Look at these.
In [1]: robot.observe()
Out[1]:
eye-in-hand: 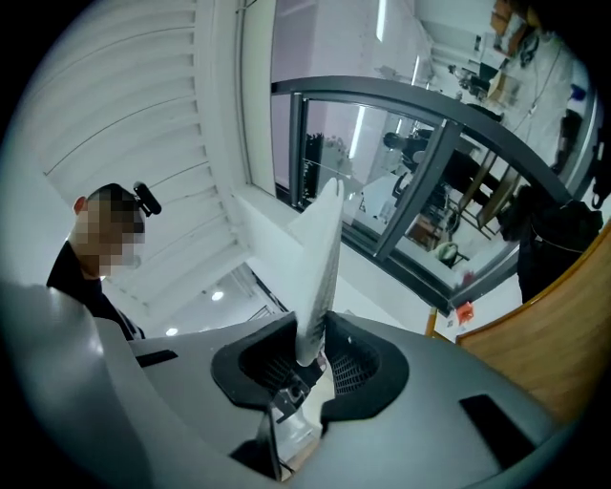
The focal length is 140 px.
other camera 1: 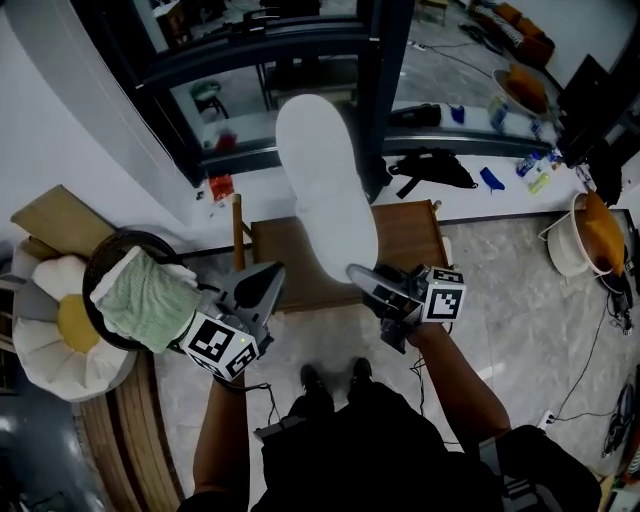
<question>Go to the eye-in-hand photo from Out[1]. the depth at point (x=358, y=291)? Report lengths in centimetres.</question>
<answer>82.1 cm</answer>
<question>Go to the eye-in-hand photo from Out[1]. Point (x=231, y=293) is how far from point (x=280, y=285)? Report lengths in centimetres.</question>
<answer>491.8 cm</answer>
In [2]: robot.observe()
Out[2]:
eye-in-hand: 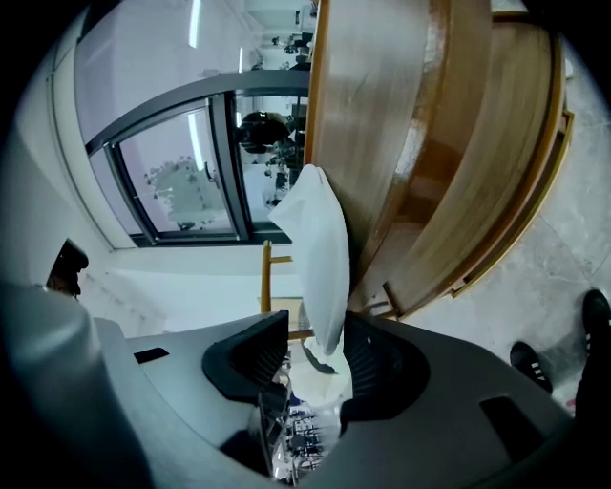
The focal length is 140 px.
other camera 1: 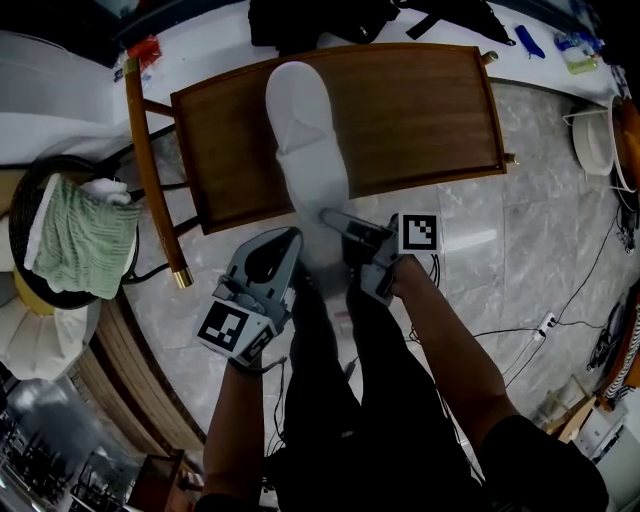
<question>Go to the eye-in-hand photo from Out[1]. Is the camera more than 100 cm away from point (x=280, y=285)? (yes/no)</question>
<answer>yes</answer>
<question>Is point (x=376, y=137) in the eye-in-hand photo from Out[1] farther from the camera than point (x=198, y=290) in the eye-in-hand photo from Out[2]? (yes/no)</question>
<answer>no</answer>
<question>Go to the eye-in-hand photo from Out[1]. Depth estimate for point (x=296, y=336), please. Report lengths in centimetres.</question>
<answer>9.3 cm</answer>
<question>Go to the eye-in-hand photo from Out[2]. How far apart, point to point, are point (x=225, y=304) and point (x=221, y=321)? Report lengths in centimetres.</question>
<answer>63.1 cm</answer>
